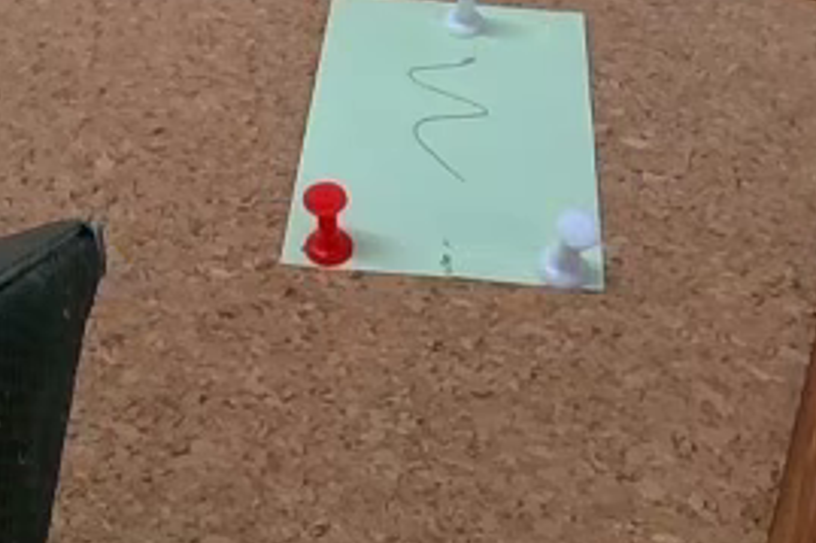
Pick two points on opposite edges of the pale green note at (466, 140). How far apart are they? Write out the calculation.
True span ≈ 5.0 cm
Edge pixels: (306, 125), (593, 153)
Apparent span = √((593 - 306)² + (153 - 125)²) = 288 px
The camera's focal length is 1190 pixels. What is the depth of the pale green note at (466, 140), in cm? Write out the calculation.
Depth = focal length · true span / apparent span = 1190 · 5.0 / 288 = 20.7 cm
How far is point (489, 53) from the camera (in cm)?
23.0
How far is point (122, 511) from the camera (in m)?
0.15
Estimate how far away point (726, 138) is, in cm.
21.4
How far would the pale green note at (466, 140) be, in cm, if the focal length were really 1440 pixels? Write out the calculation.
Depth = focal length · true span / apparent span = 1440 · 5.0 / 288 = 25.0 cm
